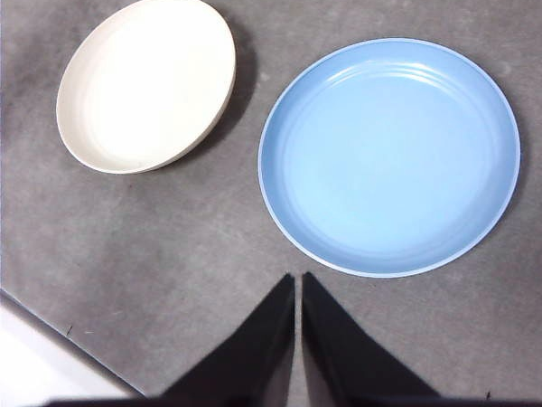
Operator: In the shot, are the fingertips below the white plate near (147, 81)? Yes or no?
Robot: Yes.
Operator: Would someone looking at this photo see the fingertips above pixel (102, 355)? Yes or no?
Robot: Yes.
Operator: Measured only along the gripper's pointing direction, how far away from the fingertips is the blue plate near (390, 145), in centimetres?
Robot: Estimated 22.6 centimetres.
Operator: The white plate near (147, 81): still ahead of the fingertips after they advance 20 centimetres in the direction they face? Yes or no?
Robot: Yes
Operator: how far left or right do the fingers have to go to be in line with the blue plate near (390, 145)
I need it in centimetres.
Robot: Probably 7.8 centimetres right.
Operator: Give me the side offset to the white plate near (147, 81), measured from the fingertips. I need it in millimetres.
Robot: From here, 157 millimetres left.
